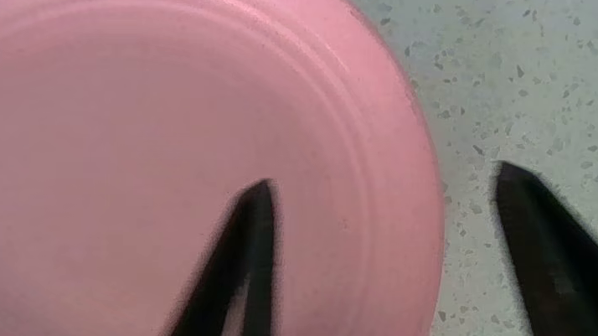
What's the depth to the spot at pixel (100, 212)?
roughly 6.7 inches
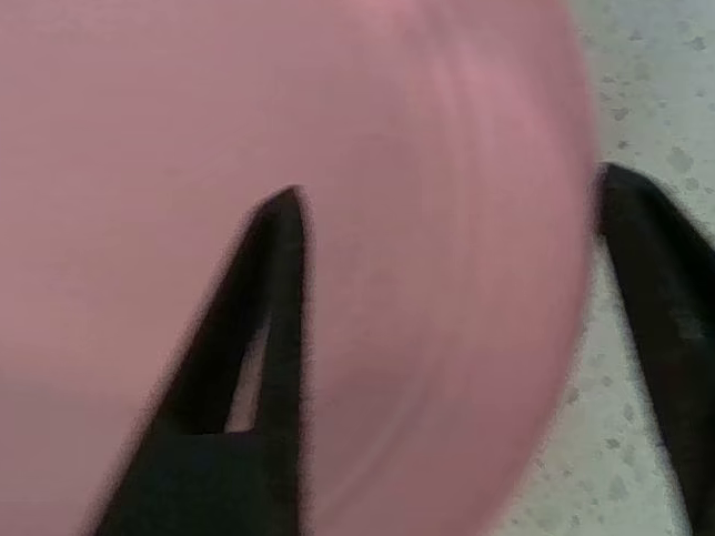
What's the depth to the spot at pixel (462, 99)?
roughly 5.9 inches
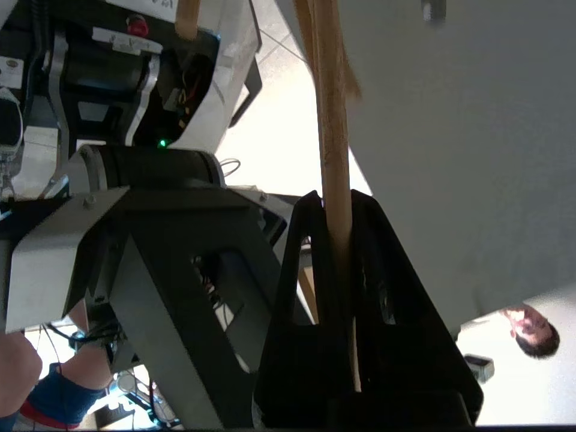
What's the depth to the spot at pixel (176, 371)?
roughly 13.6 inches
